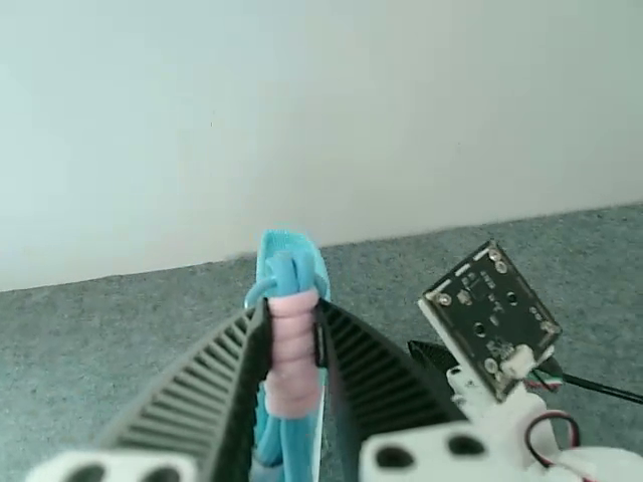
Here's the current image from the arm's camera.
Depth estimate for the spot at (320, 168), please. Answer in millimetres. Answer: Roughly 486 millimetres from the viewpoint.
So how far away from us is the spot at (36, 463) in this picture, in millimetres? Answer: Maybe 368 millimetres.
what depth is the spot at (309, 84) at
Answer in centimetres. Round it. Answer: The depth is 42 centimetres.
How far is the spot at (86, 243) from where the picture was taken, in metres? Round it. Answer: It's roughly 0.49 metres from the lens.
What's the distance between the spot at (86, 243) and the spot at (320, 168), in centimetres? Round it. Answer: My estimate is 27 centimetres.
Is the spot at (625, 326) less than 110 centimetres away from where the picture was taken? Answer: Yes.
